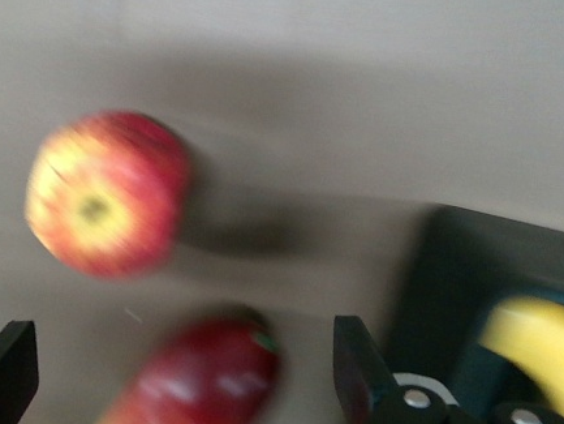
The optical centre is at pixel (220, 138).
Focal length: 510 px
Please provide the camera-relative position of the apple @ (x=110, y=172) as an (x, y, z) triple in inches, using the convention x right, y down, z forward.
=> (-1.8, 0.6, 8.3)
